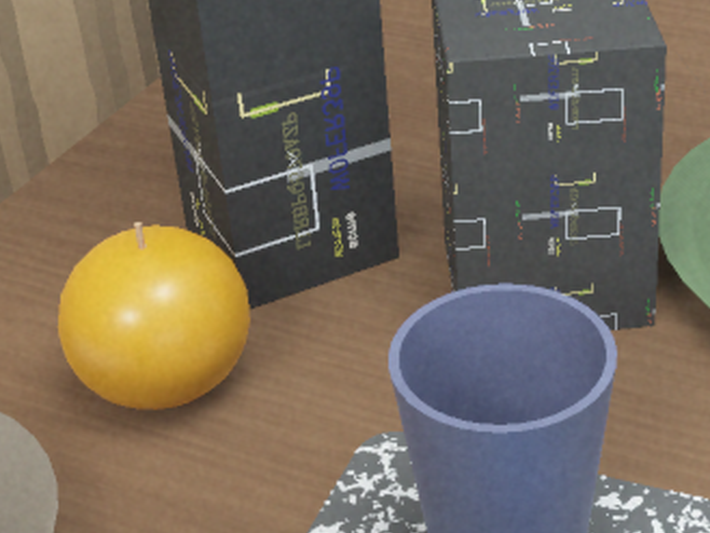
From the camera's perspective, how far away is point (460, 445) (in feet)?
1.34

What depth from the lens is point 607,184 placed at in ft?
1.75

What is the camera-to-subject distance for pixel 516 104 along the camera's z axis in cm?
51.1

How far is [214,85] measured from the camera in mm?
542

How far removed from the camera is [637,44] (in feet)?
1.64

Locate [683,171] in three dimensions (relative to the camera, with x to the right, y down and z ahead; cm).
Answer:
(14.2, -4.1, 62.3)

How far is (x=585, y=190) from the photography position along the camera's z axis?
0.53 metres

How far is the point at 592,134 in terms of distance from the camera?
1.705ft

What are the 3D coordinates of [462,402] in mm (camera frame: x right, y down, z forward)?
(34, 43, 470)

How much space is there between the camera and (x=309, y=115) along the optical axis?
1.860 ft

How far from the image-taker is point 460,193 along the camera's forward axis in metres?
0.53
